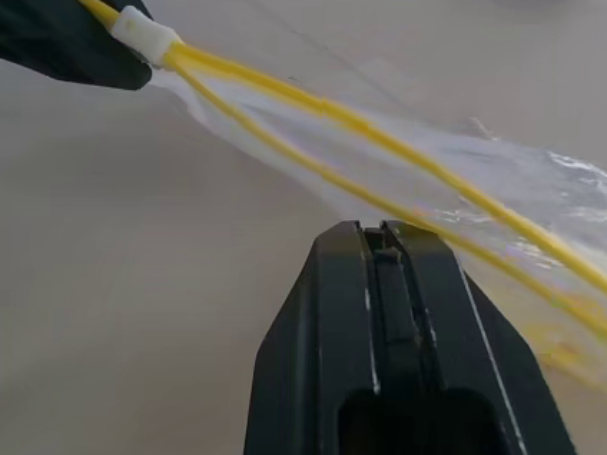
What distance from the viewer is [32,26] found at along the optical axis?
0.11m

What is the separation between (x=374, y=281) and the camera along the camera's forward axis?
0.07 m

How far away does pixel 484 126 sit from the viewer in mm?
285

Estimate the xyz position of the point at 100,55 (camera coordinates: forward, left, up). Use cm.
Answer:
(11.8, 4.3, 3.7)

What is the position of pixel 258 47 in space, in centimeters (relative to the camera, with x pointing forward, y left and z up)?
(28.2, 2.3, 9.1)

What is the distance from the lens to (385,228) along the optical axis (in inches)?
3.36

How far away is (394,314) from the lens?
0.07m

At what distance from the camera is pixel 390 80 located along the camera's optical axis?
0.29 metres

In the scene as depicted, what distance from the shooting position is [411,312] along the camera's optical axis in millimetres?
68

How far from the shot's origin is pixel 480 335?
65mm

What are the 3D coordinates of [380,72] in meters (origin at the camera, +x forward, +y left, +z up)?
(0.296, -0.041, 0.083)

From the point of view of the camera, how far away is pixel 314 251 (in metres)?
0.08
